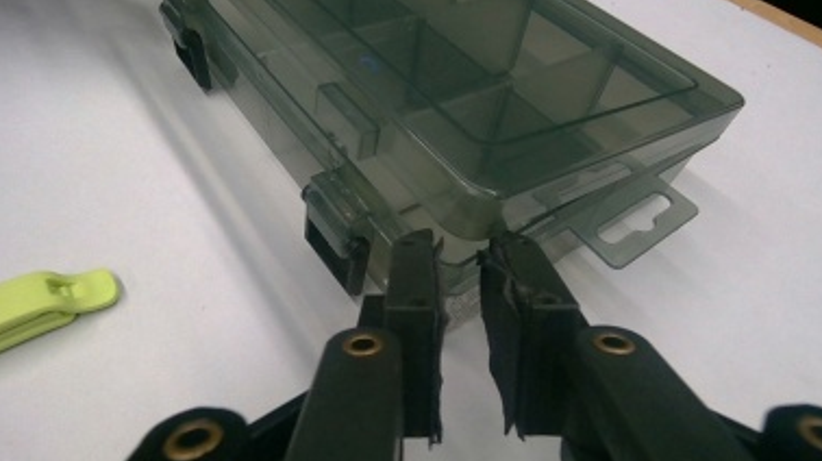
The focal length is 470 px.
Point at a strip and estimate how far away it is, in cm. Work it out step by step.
Pixel: (25, 309)
Edges: (20, 276), (44, 334)
Apparent size = √((44 - 20)² + (334 - 276)²) = 63 px
Real size ≈ 1.6 cm
Depth = focal length × real size / apparent size = 470 × 1.6 / 63 = 11.9 cm
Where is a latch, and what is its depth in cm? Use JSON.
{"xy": [338, 246], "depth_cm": 11.3}
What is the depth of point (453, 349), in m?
0.138
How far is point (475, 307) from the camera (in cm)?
13.5
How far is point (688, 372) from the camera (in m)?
0.146
